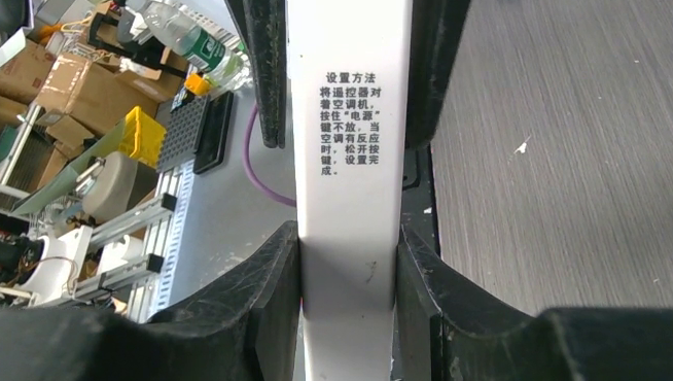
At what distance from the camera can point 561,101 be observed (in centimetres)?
42.8

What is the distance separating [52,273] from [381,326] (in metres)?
1.100

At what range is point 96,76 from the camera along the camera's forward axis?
9.434 feet

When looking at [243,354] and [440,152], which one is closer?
[243,354]

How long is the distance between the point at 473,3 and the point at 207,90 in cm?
55.8

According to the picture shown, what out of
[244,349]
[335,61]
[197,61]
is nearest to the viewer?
[244,349]

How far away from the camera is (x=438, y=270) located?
98 mm

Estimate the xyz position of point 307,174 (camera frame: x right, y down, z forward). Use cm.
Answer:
(-0.7, -0.4, 11.7)

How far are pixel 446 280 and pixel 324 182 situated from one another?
4.2 centimetres

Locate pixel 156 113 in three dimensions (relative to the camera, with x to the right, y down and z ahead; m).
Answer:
(-1.219, -0.524, 3.078)

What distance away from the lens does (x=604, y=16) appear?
0.433 m

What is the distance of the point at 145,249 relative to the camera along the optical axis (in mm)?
841

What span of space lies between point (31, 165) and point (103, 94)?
3.475ft

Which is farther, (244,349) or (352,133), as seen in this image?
(352,133)

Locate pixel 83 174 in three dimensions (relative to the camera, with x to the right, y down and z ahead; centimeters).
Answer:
(-136.6, -8.8, 247.2)

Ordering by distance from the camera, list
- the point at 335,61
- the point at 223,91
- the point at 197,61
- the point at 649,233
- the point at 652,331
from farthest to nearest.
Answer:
1. the point at 223,91
2. the point at 197,61
3. the point at 649,233
4. the point at 335,61
5. the point at 652,331

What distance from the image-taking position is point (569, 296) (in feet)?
1.174

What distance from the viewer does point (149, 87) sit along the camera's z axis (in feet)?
9.866

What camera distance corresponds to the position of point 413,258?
10.8cm

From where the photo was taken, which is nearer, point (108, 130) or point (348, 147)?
point (348, 147)

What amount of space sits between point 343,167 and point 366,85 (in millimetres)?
22

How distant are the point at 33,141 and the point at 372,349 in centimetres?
405.4

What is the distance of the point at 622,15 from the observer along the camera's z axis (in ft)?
1.383
